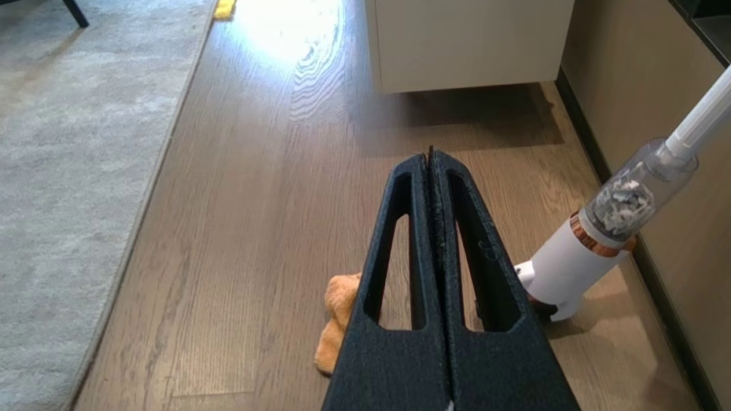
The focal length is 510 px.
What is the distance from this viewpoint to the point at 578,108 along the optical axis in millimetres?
1046

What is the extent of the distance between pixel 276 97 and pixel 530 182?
2.083 ft

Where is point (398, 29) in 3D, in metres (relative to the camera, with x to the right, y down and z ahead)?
(0.057, -0.327, 0.922)

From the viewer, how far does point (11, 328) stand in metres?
0.862

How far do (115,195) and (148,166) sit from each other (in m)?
0.091

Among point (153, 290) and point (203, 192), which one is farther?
point (203, 192)

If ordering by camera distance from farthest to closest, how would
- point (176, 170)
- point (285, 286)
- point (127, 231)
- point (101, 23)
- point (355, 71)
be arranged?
point (101, 23)
point (355, 71)
point (176, 170)
point (127, 231)
point (285, 286)

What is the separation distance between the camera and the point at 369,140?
3.623 feet

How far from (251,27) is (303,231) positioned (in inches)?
30.48

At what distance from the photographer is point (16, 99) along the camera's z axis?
1287 millimetres

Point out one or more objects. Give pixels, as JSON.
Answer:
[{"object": "cloth", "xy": [337, 313]}]

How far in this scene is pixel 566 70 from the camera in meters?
1.102

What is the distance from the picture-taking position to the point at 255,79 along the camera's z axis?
1.281 meters

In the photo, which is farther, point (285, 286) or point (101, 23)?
point (101, 23)

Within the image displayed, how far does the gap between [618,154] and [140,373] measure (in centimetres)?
88.6

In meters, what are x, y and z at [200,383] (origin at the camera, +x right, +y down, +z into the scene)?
(-0.254, 0.271, 0.780)

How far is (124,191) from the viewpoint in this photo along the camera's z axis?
1.050 m

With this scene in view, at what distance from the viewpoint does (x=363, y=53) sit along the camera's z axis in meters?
1.337
